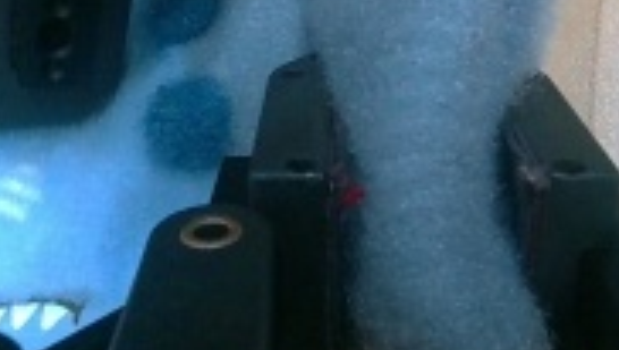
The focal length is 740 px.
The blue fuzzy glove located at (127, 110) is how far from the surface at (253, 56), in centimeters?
1.9 cm
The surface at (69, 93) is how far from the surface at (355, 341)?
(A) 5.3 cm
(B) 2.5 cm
A
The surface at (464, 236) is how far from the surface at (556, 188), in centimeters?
1.1 cm
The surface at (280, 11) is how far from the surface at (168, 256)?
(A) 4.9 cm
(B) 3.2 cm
A
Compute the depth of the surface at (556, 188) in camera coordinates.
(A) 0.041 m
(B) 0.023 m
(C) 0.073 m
C
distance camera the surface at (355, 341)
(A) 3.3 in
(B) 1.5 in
A
